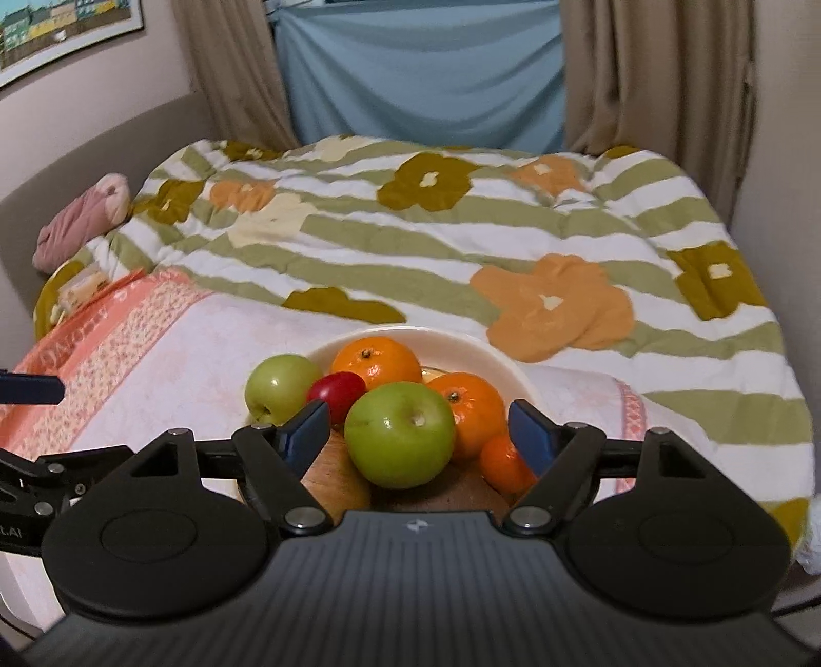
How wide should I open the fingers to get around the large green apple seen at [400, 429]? approximately 5.2 centimetres
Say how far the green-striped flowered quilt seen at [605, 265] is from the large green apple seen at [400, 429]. approximately 58.5 centimetres
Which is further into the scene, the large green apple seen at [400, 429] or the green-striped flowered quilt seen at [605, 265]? the green-striped flowered quilt
